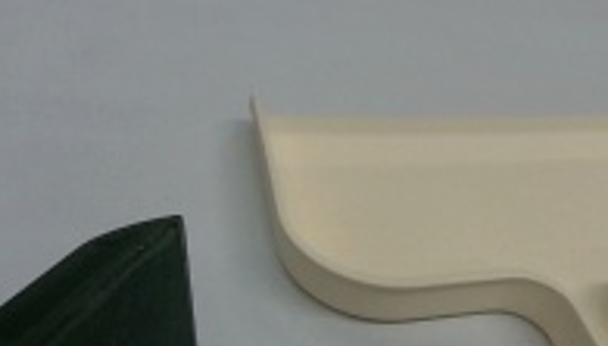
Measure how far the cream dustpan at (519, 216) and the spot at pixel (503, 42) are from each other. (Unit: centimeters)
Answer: About 13.7 centimetres
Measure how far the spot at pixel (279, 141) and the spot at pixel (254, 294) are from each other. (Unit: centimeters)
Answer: About 6.8 centimetres
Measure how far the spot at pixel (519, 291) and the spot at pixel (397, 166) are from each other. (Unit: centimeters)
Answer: About 7.2 centimetres
